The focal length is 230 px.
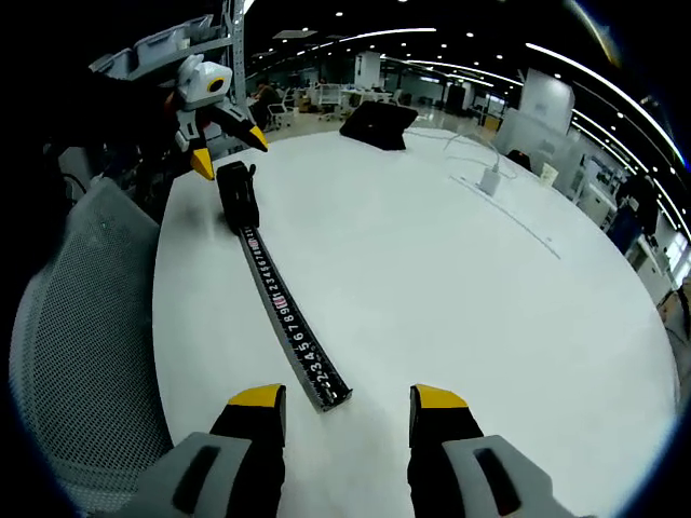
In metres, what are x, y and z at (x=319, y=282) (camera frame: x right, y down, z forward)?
(-0.029, 0.009, 0.232)

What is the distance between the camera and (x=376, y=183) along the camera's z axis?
0.382 meters

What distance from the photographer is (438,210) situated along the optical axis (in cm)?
32.9

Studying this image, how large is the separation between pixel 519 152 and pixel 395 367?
3.711 ft

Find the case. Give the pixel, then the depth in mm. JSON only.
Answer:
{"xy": [238, 195], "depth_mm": 263}

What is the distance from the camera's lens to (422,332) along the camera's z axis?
193 millimetres

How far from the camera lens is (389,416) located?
145 millimetres

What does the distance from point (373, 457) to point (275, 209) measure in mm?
329

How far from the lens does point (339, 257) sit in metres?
0.256

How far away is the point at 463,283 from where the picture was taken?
9.12 inches

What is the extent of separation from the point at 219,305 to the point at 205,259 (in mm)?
87

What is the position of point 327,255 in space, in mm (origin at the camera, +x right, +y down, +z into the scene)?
(-23, -21, 259)

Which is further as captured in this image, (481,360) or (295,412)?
(481,360)

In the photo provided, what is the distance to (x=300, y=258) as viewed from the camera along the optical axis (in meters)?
0.256

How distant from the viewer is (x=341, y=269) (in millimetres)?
244

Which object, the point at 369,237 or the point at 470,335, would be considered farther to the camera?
the point at 369,237

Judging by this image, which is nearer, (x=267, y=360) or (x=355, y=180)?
(x=267, y=360)

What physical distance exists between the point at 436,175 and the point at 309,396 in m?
0.465
